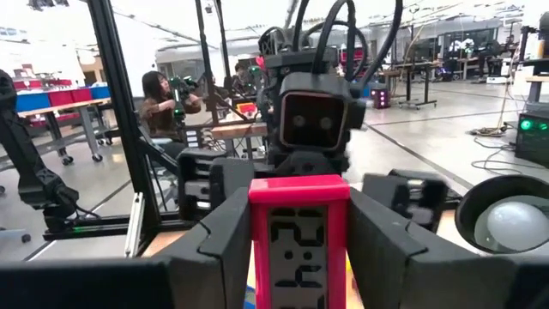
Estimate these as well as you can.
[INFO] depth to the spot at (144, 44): 435 centimetres.
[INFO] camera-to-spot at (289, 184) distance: 10 centimetres.
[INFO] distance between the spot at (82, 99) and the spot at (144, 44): 124 centimetres.
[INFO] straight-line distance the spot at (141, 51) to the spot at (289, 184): 501 centimetres.
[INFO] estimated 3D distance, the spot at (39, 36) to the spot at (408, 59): 628 centimetres.
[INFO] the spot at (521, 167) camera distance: 263 centimetres.
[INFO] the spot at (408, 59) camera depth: 520 centimetres.
